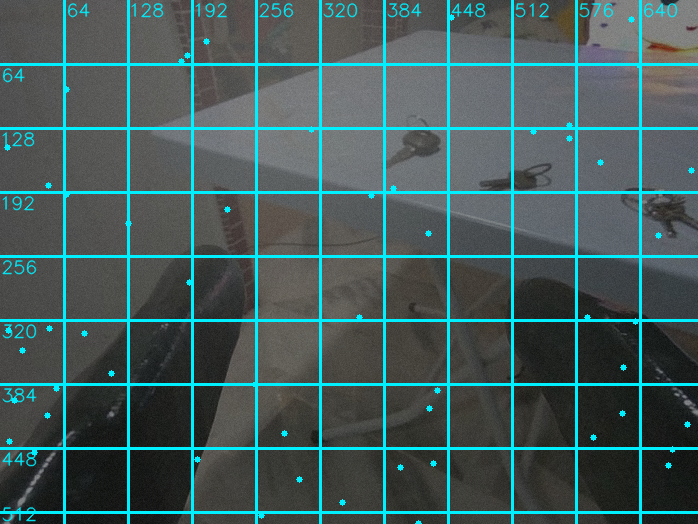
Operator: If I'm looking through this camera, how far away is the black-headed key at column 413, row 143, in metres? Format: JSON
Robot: {"estimate_m": 0.443}
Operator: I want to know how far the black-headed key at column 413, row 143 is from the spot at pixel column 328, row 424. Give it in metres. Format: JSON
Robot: {"estimate_m": 0.762}
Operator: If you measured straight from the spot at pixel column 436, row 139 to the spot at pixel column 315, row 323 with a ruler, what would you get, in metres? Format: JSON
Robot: {"estimate_m": 0.903}
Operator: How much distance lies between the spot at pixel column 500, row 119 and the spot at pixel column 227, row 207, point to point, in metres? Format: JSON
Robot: {"estimate_m": 0.776}
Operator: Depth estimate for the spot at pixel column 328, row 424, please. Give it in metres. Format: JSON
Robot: {"estimate_m": 1.012}
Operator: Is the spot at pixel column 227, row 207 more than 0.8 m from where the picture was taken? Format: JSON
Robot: {"estimate": true}
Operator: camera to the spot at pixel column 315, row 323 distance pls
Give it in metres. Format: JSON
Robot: {"estimate_m": 1.274}
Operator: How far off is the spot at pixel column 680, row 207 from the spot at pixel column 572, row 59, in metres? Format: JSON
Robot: {"estimate_m": 0.628}
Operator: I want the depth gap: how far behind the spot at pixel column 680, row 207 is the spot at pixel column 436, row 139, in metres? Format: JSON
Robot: {"estimate_m": 0.111}
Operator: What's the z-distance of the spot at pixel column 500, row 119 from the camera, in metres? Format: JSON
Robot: {"estimate_m": 0.520}
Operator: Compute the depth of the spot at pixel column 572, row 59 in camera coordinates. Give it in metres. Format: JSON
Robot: {"estimate_m": 0.838}
